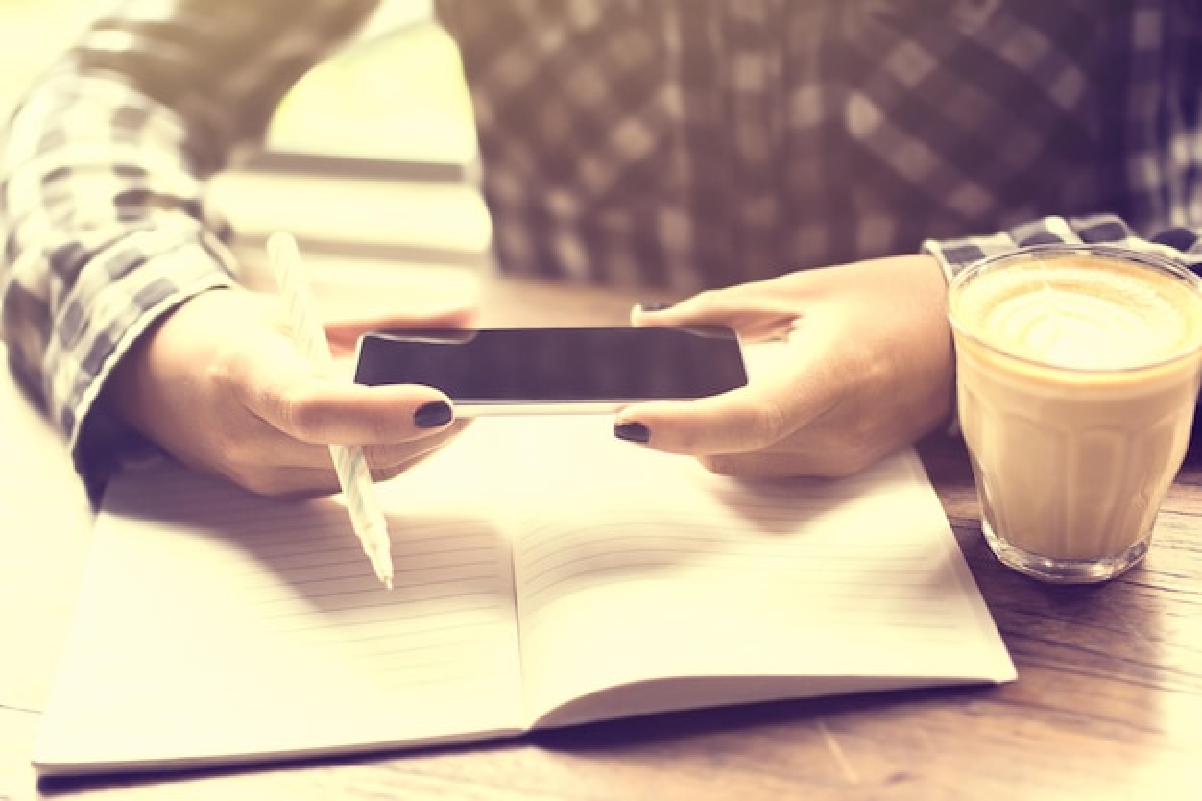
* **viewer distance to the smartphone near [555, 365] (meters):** 0.668
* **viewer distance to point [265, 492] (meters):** 0.687
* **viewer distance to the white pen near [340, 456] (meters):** 0.650
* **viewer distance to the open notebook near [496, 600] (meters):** 0.634
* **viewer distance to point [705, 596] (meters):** 0.622
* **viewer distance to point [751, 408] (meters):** 0.651
